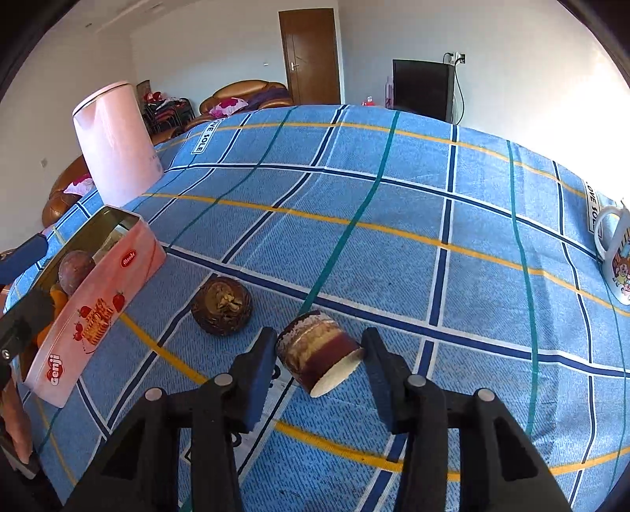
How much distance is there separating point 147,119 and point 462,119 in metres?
4.11

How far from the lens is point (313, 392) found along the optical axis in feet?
0.32

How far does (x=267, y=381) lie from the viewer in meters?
0.09

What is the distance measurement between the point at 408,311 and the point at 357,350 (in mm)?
56

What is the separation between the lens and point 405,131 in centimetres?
24.5

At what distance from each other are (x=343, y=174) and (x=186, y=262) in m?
0.18

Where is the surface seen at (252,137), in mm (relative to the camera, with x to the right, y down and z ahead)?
(-97, -197, 310)

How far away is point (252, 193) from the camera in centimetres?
25.1

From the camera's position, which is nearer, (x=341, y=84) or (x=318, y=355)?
(x=318, y=355)

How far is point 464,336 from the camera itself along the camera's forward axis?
122 mm

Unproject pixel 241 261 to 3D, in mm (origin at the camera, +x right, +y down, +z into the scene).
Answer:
(-59, -8, 179)

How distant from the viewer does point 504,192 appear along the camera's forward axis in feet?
0.65

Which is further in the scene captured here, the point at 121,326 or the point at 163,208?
the point at 163,208

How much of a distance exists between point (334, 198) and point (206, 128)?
318 millimetres

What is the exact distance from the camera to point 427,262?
0.16 meters

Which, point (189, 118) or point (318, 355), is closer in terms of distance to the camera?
point (318, 355)

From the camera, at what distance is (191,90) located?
274.2 centimetres
